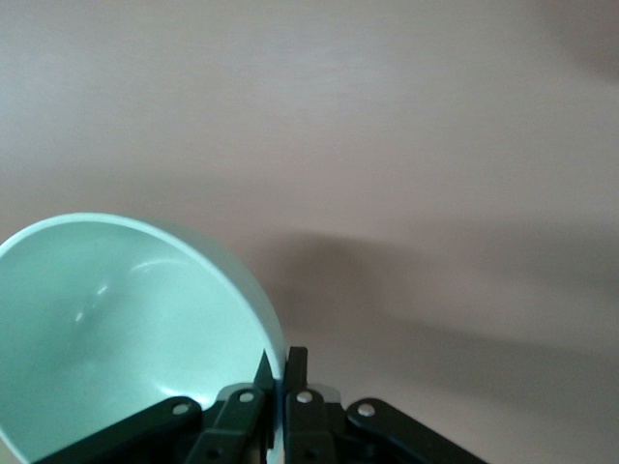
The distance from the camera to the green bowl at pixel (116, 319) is 174mm.
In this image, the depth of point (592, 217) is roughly 136mm.
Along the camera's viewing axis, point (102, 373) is 170mm out.
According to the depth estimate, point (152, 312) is 176mm from the camera.
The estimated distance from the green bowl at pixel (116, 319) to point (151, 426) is 87mm.
